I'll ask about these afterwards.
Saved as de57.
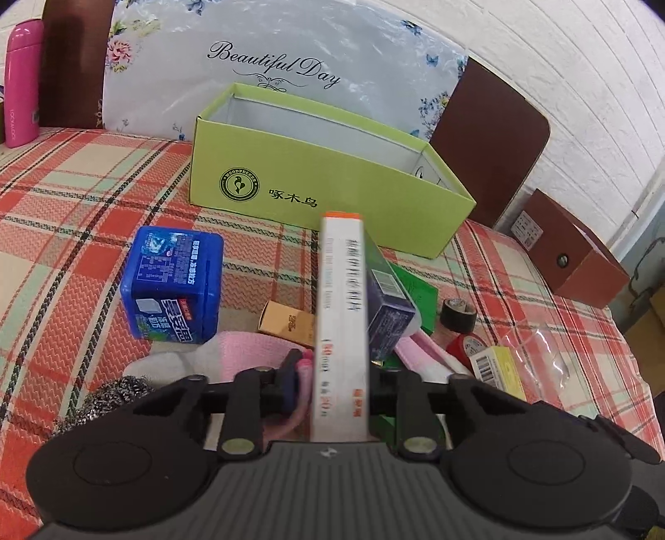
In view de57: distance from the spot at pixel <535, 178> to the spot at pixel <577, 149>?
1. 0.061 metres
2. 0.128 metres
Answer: 2.
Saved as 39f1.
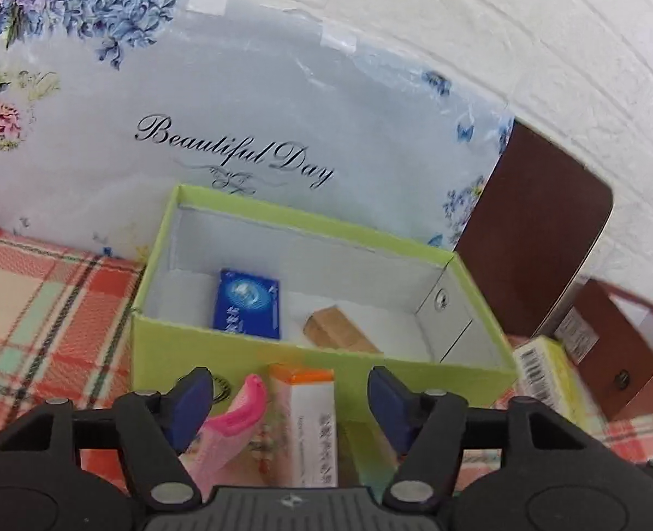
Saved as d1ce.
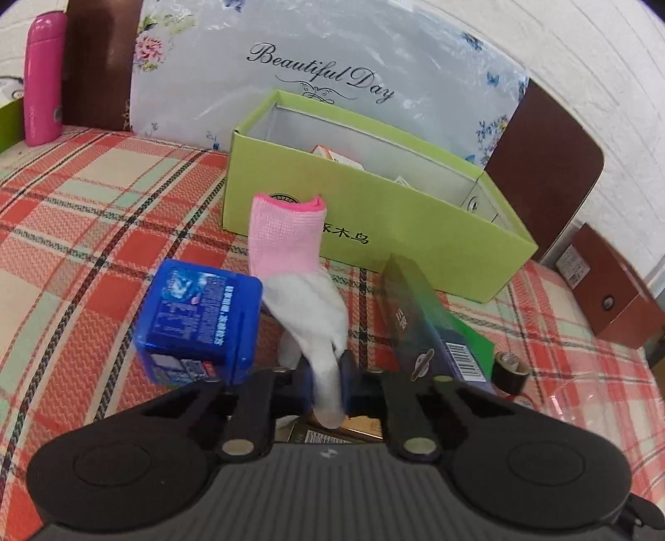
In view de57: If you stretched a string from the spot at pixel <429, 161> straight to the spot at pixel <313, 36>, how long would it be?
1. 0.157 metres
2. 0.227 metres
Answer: 2.
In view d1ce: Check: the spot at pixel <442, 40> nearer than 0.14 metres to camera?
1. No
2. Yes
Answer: 1.
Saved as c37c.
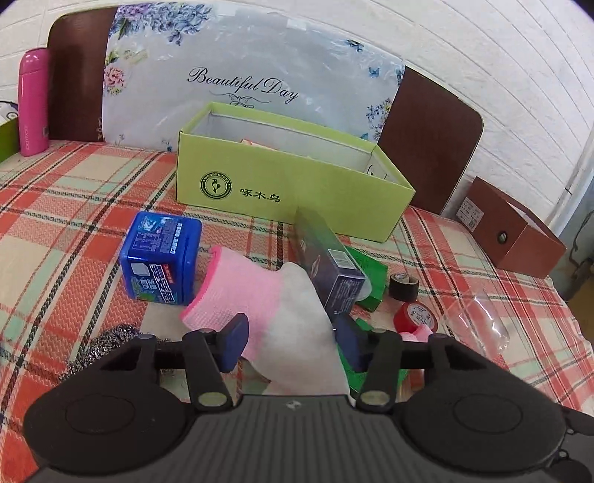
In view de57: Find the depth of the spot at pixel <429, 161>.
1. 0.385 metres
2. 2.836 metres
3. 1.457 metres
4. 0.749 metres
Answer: 1.
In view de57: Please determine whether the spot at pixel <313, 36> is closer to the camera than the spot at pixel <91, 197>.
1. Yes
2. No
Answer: 2.
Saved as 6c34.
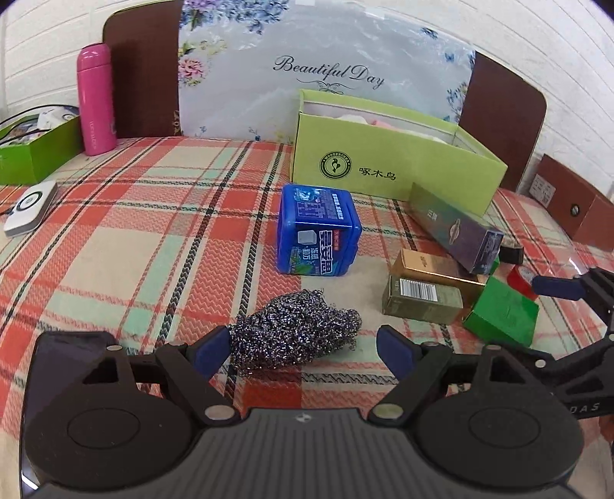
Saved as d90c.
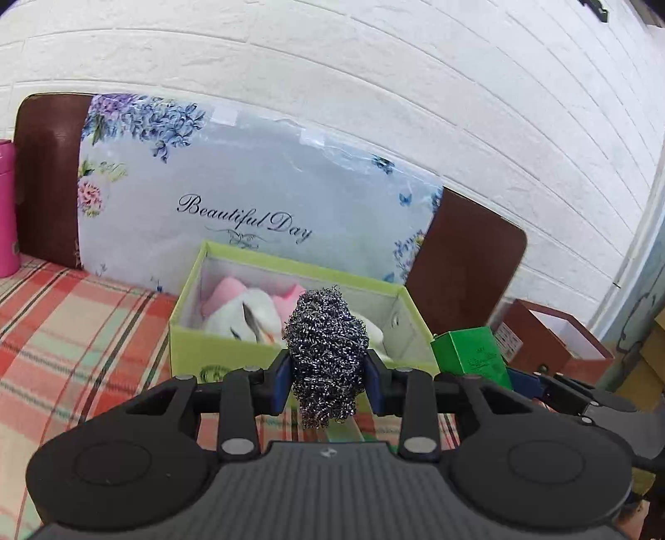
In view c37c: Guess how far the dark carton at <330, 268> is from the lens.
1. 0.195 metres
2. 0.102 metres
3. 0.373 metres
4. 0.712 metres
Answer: 1.
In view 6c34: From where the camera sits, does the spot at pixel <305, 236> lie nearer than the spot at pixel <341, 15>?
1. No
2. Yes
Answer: 2.
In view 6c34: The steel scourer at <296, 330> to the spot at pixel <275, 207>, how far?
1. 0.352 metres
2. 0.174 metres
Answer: 2.
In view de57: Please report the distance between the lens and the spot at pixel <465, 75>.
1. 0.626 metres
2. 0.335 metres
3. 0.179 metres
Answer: 2.
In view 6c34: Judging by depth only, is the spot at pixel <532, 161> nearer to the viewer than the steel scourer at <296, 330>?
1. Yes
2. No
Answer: 2.
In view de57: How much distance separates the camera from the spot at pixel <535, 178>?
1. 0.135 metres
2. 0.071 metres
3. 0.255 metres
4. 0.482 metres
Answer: 4.
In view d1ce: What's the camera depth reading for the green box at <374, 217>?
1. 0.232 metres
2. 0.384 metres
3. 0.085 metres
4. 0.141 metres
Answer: 1.
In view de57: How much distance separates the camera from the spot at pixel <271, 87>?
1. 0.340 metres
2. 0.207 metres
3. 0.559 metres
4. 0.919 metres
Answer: 1.
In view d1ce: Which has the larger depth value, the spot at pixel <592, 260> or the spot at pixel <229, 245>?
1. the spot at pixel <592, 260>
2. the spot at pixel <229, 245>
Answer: 1.
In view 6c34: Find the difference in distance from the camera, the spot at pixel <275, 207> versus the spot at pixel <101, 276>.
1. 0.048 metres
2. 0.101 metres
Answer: 2.
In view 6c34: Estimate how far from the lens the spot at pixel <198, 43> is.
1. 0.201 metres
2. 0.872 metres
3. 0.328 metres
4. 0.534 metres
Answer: 3.
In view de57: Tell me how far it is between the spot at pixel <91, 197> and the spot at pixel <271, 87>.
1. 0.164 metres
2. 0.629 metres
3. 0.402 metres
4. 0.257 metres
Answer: 4.
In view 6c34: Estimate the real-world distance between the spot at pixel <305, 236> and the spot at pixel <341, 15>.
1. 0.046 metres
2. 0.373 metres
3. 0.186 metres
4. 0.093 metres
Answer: 2.
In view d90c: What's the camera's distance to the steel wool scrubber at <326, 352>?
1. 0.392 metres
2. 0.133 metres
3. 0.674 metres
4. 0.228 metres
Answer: 2.
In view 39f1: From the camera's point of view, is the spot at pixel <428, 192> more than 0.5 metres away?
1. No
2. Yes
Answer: 1.
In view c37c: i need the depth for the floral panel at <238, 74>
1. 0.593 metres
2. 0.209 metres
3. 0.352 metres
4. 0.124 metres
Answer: 3.
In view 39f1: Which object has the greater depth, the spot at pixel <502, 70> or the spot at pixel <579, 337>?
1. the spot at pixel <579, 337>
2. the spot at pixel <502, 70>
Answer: 1.
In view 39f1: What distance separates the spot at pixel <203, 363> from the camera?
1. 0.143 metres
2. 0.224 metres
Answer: 2.
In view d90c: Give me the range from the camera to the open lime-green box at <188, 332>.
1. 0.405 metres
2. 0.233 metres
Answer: 2.
